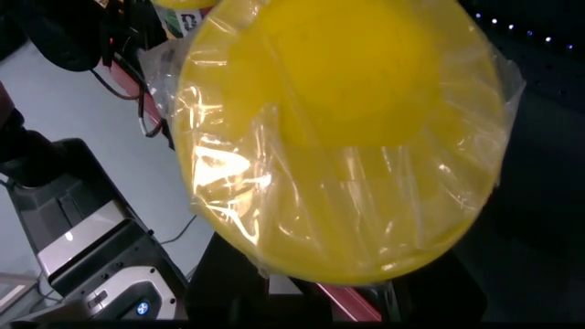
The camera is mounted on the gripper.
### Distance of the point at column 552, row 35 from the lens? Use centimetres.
29.3 centimeters

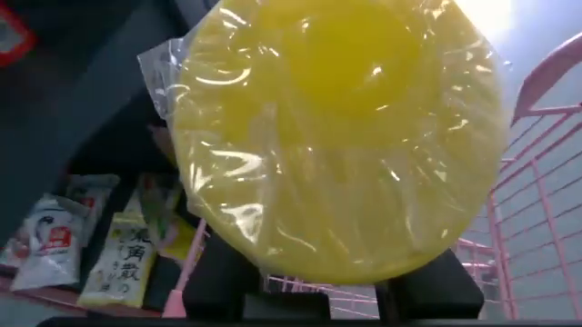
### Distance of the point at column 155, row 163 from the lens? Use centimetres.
60.5 centimeters

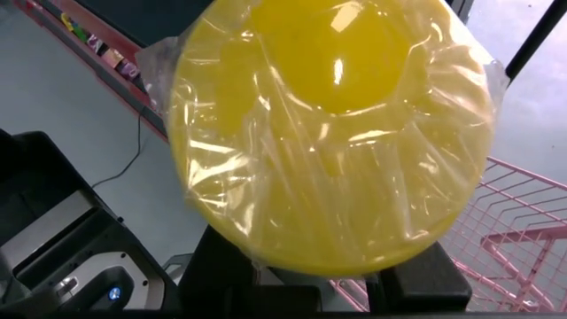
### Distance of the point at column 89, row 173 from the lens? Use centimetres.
144.7 centimeters

